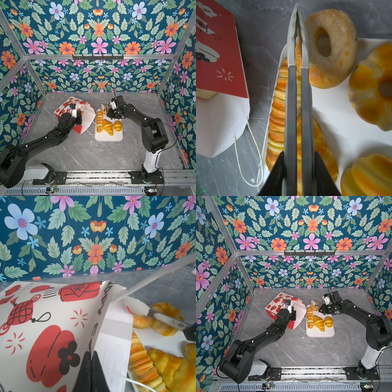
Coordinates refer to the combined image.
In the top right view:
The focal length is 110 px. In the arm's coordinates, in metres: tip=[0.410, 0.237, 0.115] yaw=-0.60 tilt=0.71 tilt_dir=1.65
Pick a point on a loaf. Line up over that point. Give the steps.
Loaf: pixel (277, 110)
Going straight down, the gripper lands at: (323, 133)
Offset right in the image ≈ -0.069 m
Offset up in the image ≈ 0.032 m
Image right, in the arm's axes = (cos(yaw), sin(yaw)) = (cos(-0.60), sin(-0.60)) = (0.825, -0.565)
Image up, in the arm's axes = (-sin(yaw), cos(yaw)) = (0.565, 0.825)
Move = offset right × image right + offset up × image up = -0.069 × (0.825, -0.565) + 0.032 × (0.565, 0.825) = (-0.039, 0.065) m
Goal = tip + move = (0.410, 0.237) + (-0.039, 0.065) = (0.371, 0.302) m
Length of the move = √((-0.039)² + 0.065²) = 0.076 m
Lined up to begin with (within 0.02 m)? 0.076 ≥ 0.02, so no
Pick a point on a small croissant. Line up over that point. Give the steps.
Small croissant: pixel (372, 176)
Going straight down, the gripper lands at: (323, 133)
Offset right in the image ≈ 0.059 m
Offset up in the image ≈ -0.032 m
Image right, in the arm's axes = (cos(yaw), sin(yaw)) = (cos(-0.60), sin(-0.60)) = (0.825, -0.565)
Image up, in the arm's axes = (-sin(yaw), cos(yaw)) = (0.565, 0.825)
Move = offset right × image right + offset up × image up = 0.059 × (0.825, -0.565) + (-0.032) × (0.565, 0.825) = (0.031, -0.060) m
Goal = tip + move = (0.410, 0.237) + (0.031, -0.060) = (0.441, 0.177) m
Length of the move = √(0.031² + (-0.060)²) = 0.068 m
Lined up to begin with (within 0.02 m)? 0.068 ≥ 0.02, so no
